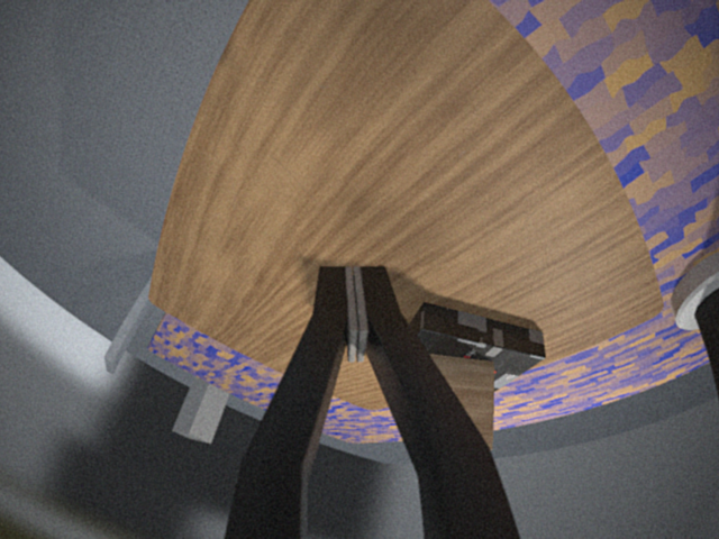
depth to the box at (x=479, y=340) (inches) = 9.7
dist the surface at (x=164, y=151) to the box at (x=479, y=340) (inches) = 49.0
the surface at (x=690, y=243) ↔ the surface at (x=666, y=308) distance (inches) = 3.4
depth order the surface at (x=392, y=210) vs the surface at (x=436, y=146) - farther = surface at (x=392, y=210)
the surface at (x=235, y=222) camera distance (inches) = 9.0
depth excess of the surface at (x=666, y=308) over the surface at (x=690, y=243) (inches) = 2.1
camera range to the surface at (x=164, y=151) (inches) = 40.0
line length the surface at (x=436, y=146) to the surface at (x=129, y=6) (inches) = 44.6
